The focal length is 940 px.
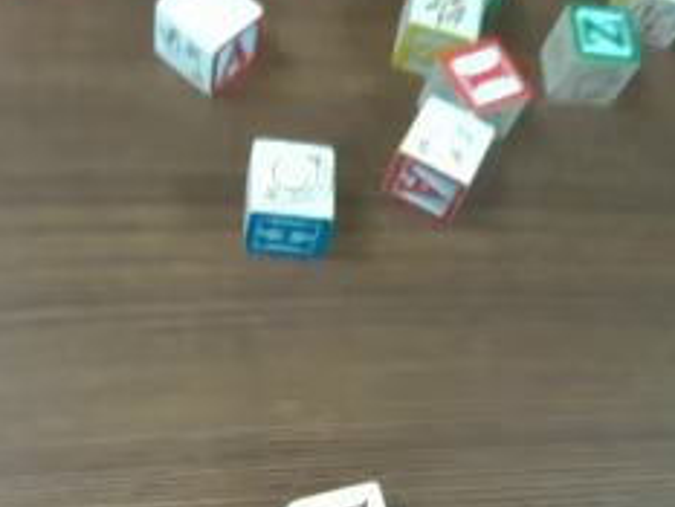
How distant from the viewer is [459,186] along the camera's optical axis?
0.358 m

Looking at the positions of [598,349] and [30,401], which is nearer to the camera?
[30,401]

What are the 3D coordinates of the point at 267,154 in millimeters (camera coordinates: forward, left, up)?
(343, 25, 34)

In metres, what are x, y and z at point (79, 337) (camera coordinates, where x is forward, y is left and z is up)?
(0.330, 0.090, -0.030)

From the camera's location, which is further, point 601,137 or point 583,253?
point 601,137

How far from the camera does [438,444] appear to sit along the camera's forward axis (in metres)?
0.335

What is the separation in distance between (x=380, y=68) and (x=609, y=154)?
0.106 m

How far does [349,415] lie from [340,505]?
0.170 feet

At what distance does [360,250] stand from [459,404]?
0.071 metres

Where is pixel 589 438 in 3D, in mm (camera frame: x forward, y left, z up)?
(346, -95, -70)

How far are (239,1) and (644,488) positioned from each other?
240 millimetres

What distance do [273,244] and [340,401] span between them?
63mm

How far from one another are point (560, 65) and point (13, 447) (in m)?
0.270

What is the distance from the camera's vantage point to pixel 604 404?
13.95 inches

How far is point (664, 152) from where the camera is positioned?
16.51 inches

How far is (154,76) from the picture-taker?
1.272ft

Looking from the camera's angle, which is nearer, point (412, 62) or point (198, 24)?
point (198, 24)

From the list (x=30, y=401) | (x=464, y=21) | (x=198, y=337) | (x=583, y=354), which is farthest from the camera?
(x=464, y=21)

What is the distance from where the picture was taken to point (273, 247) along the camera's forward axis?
1.161 ft

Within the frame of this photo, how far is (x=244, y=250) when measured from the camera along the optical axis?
0.357 m

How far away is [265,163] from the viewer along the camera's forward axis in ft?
1.119

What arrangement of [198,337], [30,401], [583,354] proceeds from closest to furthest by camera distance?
[30,401]
[198,337]
[583,354]

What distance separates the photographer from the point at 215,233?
359 millimetres
